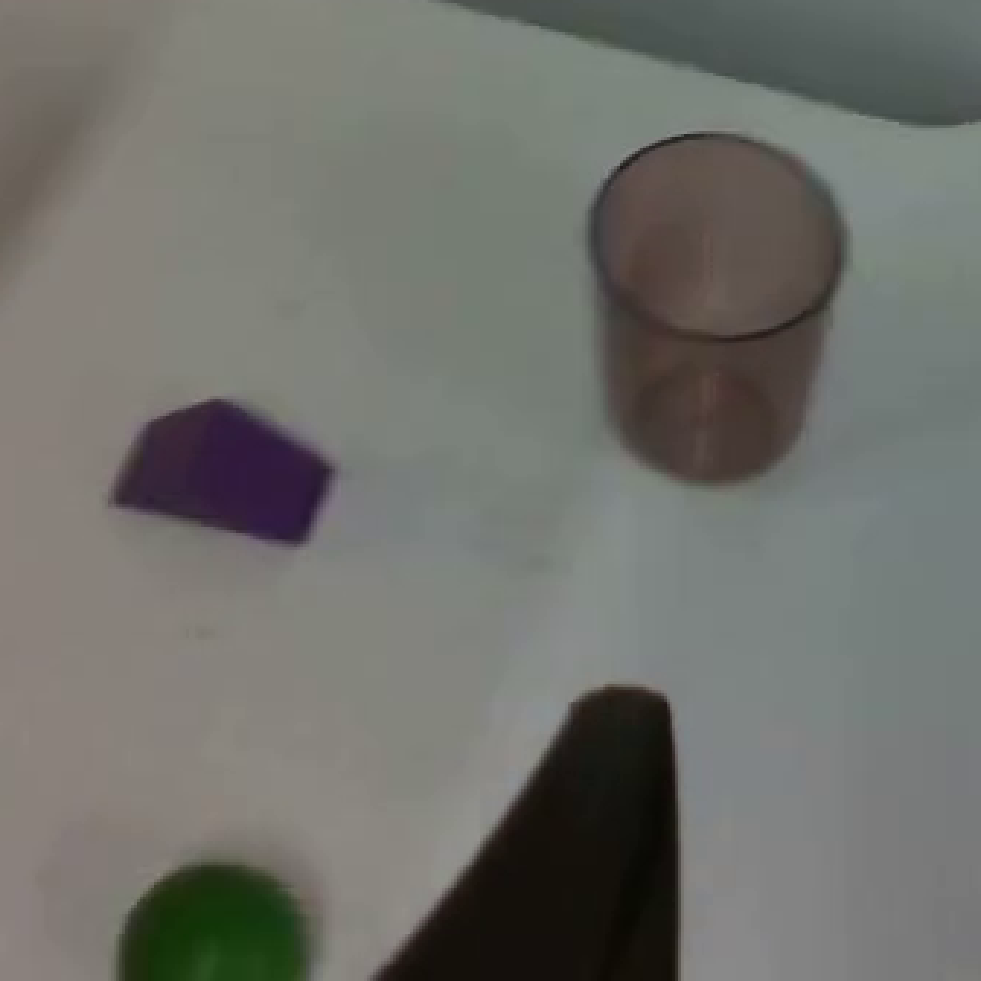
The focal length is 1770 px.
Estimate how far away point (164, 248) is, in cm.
58.2
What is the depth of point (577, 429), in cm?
55.4
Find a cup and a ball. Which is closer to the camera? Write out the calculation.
Cup: pixel (717, 304), depth ≈ 53.8 cm
Ball: pixel (213, 930), depth ≈ 42.4 cm
Depths: 42.4 < 53.8
Answer: ball
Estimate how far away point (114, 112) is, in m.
0.614
